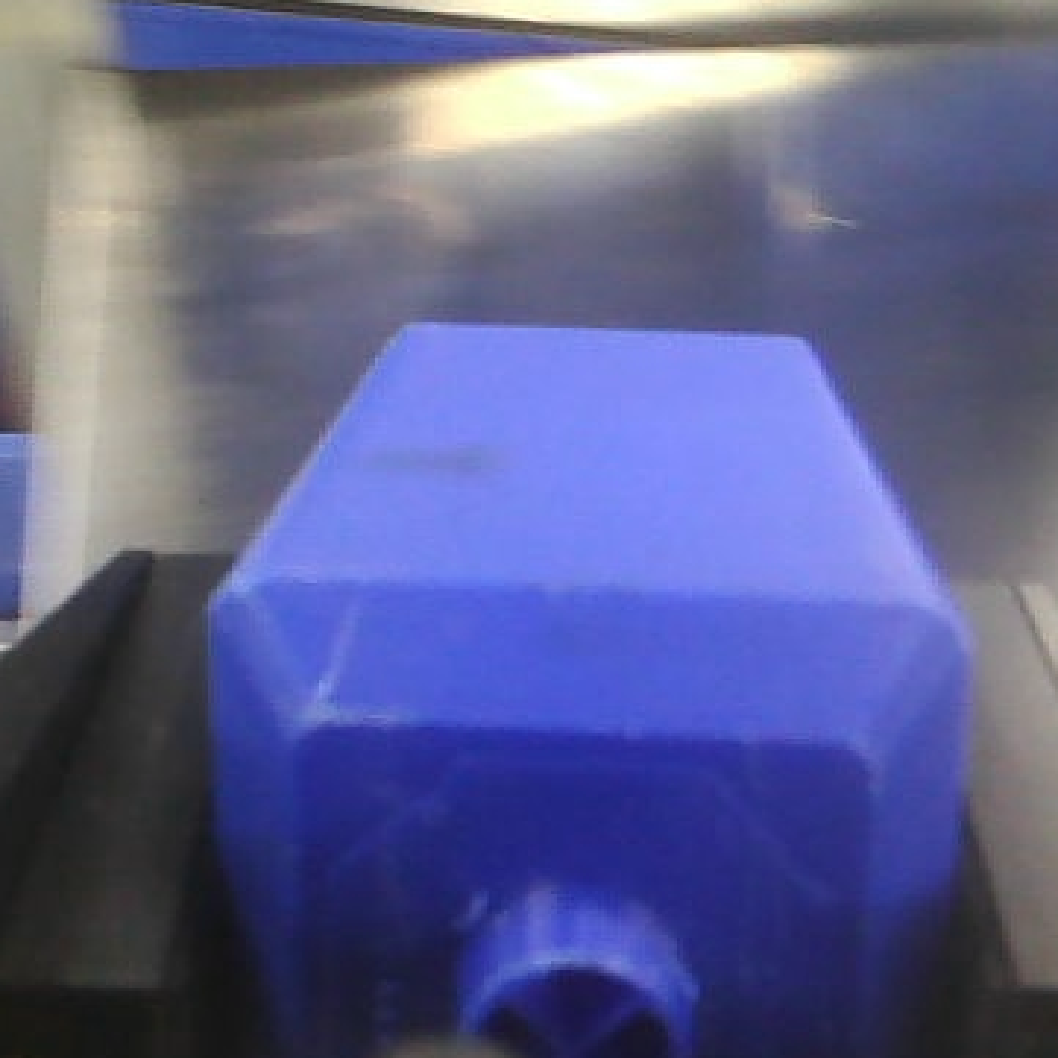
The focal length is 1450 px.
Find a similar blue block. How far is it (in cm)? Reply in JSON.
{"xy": [590, 678], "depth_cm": 7.6}
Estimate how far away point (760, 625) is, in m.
0.08
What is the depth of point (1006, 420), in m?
0.45
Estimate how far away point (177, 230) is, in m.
0.49
